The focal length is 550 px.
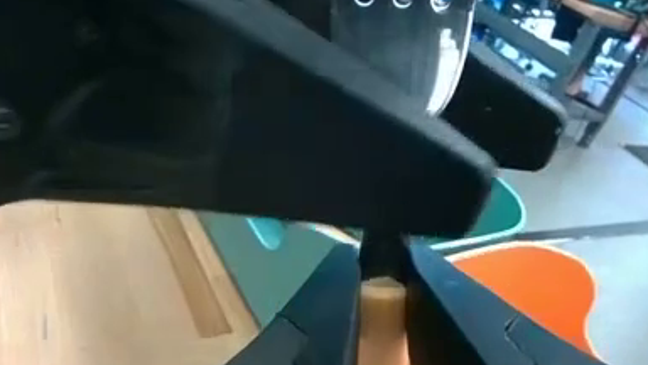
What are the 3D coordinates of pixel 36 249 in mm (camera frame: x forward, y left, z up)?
(382, 198, -46)

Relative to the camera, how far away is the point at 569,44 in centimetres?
322.8

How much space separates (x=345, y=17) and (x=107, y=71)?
0.134ft

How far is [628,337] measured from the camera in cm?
190.8

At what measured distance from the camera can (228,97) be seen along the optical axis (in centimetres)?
7.8

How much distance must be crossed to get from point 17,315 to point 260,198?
316 millimetres

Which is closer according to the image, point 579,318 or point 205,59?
point 205,59

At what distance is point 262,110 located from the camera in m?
0.078

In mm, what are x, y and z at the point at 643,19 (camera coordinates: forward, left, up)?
(2966, -1773, 903)

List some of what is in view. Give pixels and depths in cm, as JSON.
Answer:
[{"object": "orange handle", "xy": [380, 362], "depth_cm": 9.2}]

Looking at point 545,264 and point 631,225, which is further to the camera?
point 631,225

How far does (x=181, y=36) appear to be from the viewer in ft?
0.251

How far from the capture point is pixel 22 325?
330 mm

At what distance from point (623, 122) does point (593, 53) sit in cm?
136.2

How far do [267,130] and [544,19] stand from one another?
3.773 meters

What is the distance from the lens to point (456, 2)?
95mm

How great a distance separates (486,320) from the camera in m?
0.073

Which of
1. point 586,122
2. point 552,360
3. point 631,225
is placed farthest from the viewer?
point 586,122
